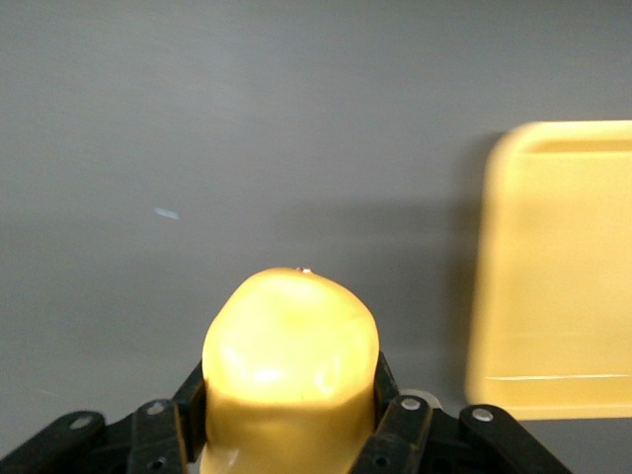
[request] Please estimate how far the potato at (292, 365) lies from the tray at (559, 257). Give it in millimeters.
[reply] Approx. 296 mm
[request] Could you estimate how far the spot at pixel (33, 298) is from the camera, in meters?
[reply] Approx. 0.337 m
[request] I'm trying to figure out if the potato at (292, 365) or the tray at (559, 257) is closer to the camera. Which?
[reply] The potato
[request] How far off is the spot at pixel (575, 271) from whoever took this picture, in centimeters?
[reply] Approx. 33.2 cm
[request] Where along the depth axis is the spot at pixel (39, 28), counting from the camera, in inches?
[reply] Approx. 11.2 in
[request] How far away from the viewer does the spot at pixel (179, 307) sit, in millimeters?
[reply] Approx. 341 mm
